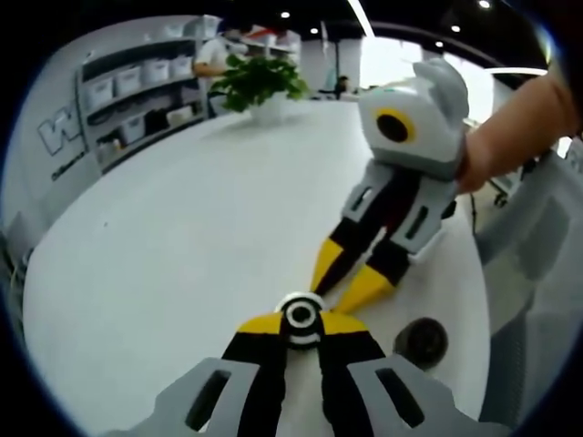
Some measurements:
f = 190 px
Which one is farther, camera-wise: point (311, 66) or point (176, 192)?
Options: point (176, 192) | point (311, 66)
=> point (311, 66)
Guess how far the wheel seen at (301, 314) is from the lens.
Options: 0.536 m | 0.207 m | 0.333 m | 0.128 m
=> 0.128 m
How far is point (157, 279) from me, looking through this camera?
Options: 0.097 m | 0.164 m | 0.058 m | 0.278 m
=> 0.164 m
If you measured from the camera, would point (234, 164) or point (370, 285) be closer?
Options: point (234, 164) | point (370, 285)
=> point (370, 285)
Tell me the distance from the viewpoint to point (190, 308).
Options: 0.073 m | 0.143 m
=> 0.143 m
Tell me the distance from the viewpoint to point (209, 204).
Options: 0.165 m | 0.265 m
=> 0.265 m
